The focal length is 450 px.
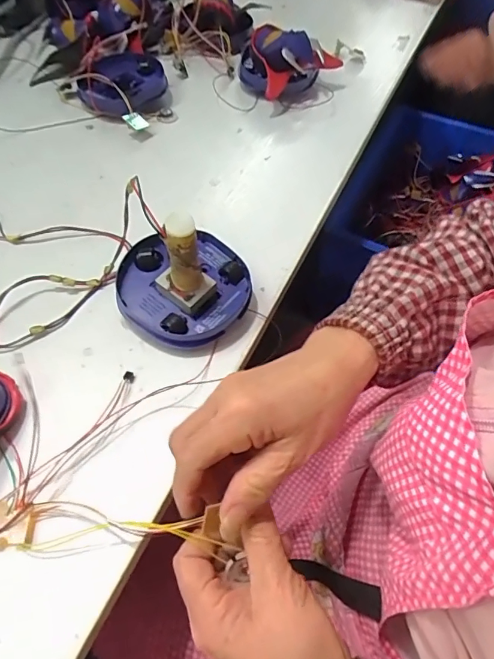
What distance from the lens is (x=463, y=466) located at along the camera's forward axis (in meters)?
0.201

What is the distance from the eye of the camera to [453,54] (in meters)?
0.672

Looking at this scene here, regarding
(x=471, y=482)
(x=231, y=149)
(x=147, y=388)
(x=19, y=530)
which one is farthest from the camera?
(x=231, y=149)

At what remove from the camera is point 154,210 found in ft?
1.609

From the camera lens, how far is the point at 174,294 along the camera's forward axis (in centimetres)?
37.0

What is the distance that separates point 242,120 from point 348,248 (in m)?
0.235

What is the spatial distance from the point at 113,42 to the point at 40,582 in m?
0.585

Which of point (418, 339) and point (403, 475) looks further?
point (418, 339)

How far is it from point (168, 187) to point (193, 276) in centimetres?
17.9

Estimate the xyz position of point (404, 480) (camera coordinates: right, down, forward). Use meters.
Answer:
(0.086, 0.082, 0.247)

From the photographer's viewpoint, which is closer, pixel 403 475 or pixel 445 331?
pixel 403 475

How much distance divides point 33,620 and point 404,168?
90.1 centimetres

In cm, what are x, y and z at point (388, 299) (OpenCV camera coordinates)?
(9.2, -2.0, 29.5)

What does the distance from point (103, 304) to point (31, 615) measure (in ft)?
0.754

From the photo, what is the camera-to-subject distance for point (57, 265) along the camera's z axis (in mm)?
410

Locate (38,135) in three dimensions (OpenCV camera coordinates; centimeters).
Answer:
(-24.0, -22.4, 52.3)

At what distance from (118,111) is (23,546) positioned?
0.471m

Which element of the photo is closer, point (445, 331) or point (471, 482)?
point (471, 482)

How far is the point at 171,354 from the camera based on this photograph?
369 millimetres

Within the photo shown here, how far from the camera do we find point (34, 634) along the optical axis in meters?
0.261

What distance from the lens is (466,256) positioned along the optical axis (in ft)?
1.053

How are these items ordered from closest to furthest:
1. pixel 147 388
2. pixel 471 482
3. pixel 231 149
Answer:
pixel 471 482, pixel 147 388, pixel 231 149

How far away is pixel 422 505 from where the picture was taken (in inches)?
9.10
